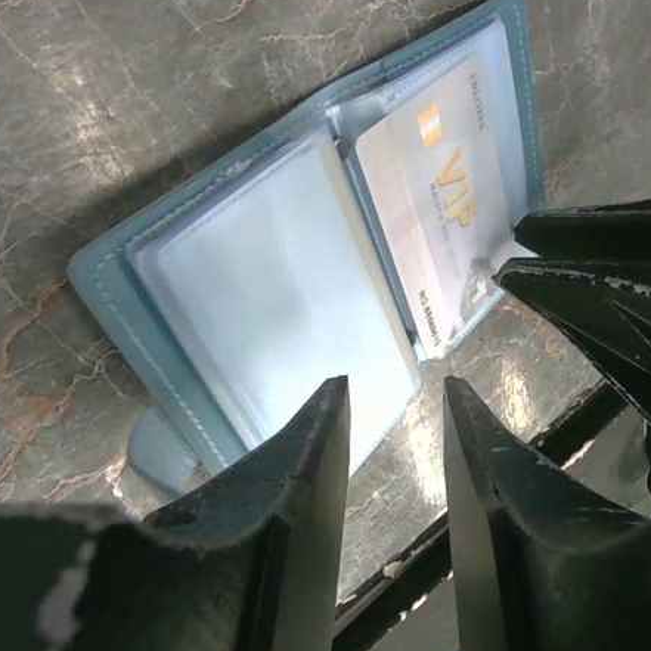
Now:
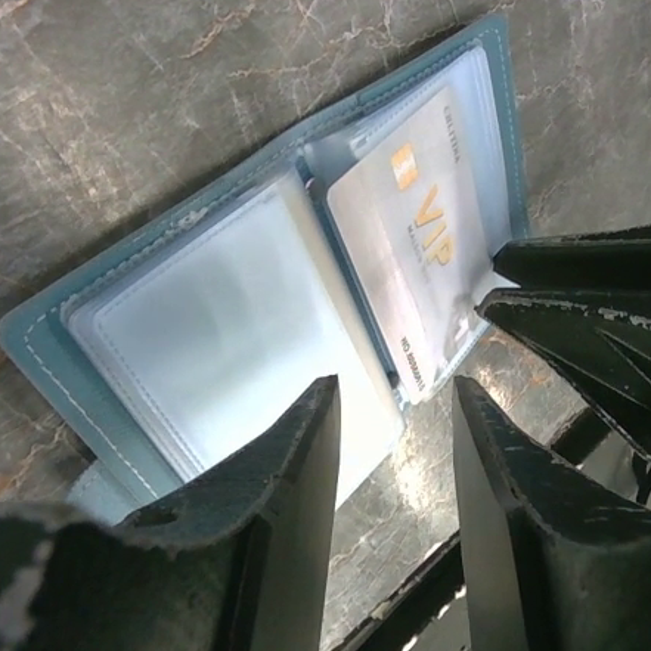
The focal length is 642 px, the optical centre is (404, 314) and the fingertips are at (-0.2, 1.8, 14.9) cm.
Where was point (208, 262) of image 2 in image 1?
[253, 208]
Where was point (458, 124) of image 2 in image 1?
[483, 92]
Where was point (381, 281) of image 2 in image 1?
[403, 235]
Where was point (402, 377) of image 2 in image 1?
[420, 333]
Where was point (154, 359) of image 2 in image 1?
[206, 302]
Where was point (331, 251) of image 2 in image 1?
[359, 207]
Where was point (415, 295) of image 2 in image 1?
[434, 253]
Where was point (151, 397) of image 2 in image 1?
[204, 342]
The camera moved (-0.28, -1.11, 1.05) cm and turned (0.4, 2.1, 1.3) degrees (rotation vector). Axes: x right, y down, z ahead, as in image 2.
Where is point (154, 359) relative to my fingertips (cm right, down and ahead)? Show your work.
In image 1: (206, 302)
Lens distortion: small
With the camera's turn undone = (206, 302) rotated by (-0.4, -2.1, -1.3) degrees = (180, 311)
Shift in y = 311 - 359 = -48 px
Pixels from centre = 311 - 314 = -3 px
Depth = (focal length * move down - pixels from centre * move ahead) / shift = (642 * (-1.11) - (-3) * 1.05) / (-48) = (-712.62 - (-3.15)) / (-48) = -709.47 / (-48) = 14.8 cm
Right of the camera = (x - centre x) * depth / focal length = (154 - 404) * 14.8 / 642 = -5.8 cm
Down from the camera = (y - centre y) * depth / focal length = (359 - 314) * 14.8 / 642 = 1.0 cm
Offset = (right, down, depth) - fingertips = (-5.8, 1.0, 14.8) - (-0.2, 1.8, 14.9) = (-5.6, -0.8, -0.1) cm
Would closing now pinch that exact spot? no
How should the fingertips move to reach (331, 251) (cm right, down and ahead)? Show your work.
In image 1: (359, 207)
Lens distortion: small
With the camera's turn undone = (359, 207) rotated by (-0.4, -2.1, -1.3) degrees = (333, 213)
Shift in y = 213 - 251 = -38 px
Pixels from centre = 213 - 314 = -101 px
Depth = (focal length * move down - pixels from centre * move ahead) / shift = (642 * (-1.11) - (-101) * 1.05) / (-38) = (-712.62 - (-106.05)) / (-38) = -606.57 / (-38) = 16.0 cm
Right of the camera = (x - centre x) * depth / focal length = (331 - 404) * 16.0 / 642 = -1.8 cm
Down from the camera = (y - centre y) * depth / focal length = (251 - 314) * 16.0 / 642 = -1.6 cm
Offset = (right, down, depth) - fingertips = (-1.8, -1.6, 16.0) - (-0.2, 1.8, 14.9) = (-1.6, -3.4, 1.1) cm
Would closing now pinch that exact spot? no
